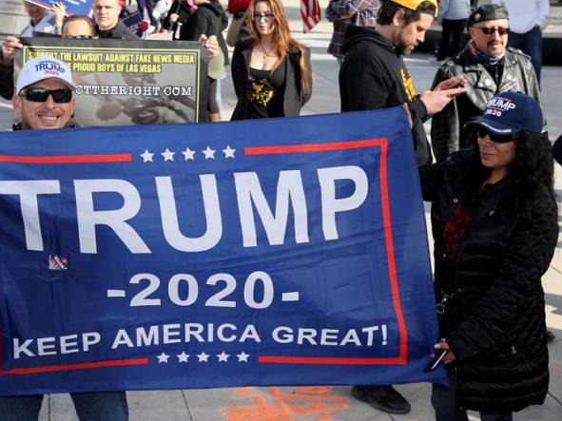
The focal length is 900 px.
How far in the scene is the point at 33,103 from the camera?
3.38m

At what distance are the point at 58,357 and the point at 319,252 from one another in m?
1.00

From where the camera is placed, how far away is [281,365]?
3.30 m

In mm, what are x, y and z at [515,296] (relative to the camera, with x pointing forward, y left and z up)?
(3247, -821, -302)

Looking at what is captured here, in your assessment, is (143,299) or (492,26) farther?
(492,26)

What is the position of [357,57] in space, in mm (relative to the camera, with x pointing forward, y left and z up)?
(4573, -384, 774)

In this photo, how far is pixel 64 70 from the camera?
3437 millimetres

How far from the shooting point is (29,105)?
3389 mm

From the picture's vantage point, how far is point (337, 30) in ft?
33.6

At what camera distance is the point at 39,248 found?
3.10 m

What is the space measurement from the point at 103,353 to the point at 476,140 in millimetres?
1689

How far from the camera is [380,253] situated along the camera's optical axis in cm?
330

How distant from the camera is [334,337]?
3.30 meters

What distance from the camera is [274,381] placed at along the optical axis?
130 inches

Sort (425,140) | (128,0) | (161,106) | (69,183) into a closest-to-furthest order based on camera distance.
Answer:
(69,183) → (425,140) → (161,106) → (128,0)

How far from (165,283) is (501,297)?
1179mm

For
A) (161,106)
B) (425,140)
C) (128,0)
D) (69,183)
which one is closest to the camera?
(69,183)

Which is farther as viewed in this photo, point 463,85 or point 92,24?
point 92,24

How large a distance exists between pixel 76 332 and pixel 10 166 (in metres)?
0.62

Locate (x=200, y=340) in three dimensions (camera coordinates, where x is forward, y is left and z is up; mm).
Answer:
(3238, 290, -467)

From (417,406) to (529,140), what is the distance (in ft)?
6.16

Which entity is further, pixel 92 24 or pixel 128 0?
pixel 128 0

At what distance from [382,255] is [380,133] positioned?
1.44 ft
